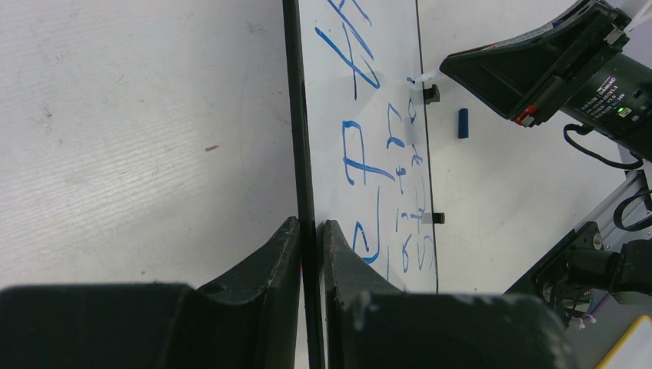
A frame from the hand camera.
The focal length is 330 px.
- Current distance from fingertips to the small blue cylinder? Tell me briefly.
- Approximately 0.372 m.
- What direction, left or right, puts the gripper in line with the large white black-rimmed whiteboard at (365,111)? Tell me briefly.
- Right, judging by the image.
- Give the along-axis distance from the fingertip plane to the large white black-rimmed whiteboard. Tell me briefly.
- 0.087 m.
